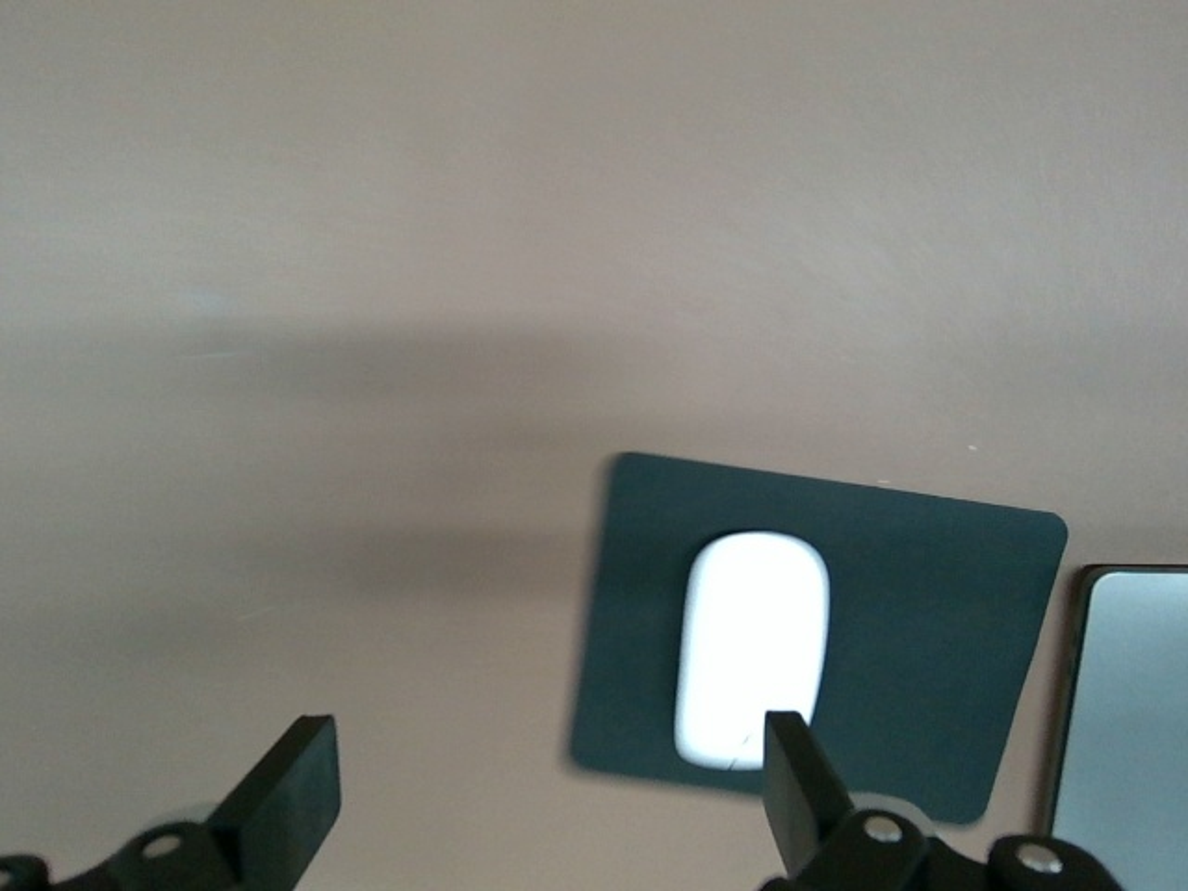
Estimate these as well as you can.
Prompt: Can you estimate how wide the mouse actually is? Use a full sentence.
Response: The real-world width of the mouse is close to 64 mm.

